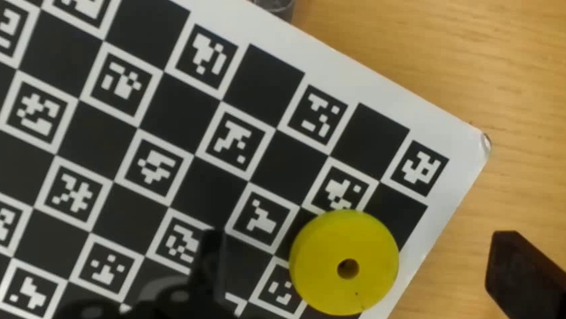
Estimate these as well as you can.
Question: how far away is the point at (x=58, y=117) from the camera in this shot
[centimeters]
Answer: 15.5 cm.

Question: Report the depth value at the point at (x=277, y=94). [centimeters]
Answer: 16.0 cm.

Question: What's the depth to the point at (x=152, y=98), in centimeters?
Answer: 15.7 cm.

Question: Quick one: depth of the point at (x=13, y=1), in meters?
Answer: 0.146 m.

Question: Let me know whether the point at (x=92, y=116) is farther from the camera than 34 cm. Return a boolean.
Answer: False

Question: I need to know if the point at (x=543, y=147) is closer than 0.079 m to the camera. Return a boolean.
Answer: False

